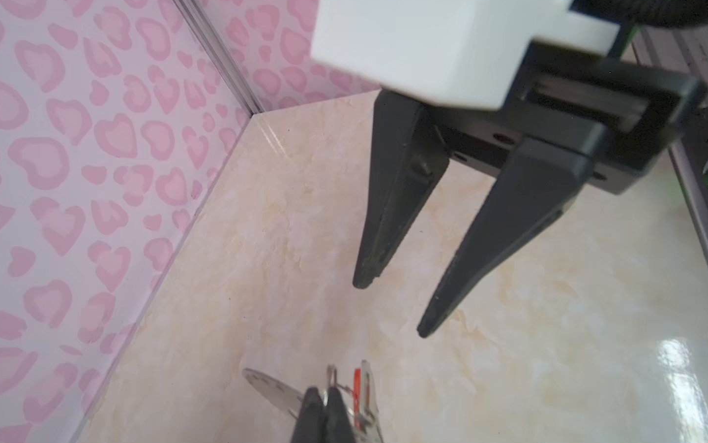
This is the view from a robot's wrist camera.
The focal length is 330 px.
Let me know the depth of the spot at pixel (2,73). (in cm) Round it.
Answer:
39
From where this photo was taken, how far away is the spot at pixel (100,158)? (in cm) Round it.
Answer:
50
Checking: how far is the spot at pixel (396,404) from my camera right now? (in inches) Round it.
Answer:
14
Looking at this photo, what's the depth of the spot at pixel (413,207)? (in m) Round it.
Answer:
0.16
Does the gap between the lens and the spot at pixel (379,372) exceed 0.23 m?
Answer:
Yes.
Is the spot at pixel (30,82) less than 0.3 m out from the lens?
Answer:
No.
